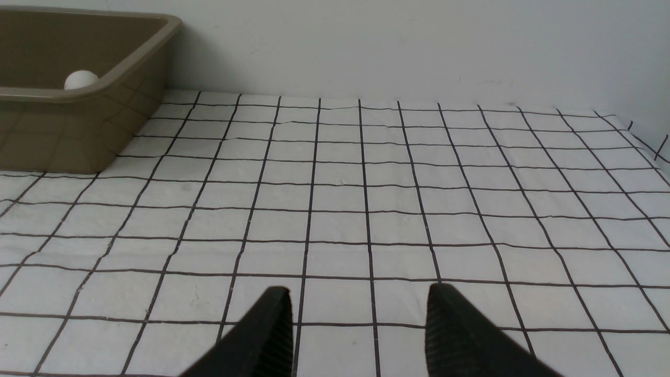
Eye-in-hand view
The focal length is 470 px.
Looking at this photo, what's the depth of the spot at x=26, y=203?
~15.3 in
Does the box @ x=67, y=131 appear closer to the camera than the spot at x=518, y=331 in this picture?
no
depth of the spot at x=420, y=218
~15.5 in
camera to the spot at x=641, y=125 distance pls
~23.2 in
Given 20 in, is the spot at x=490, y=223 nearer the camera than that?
yes
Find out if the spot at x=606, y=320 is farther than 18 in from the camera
no
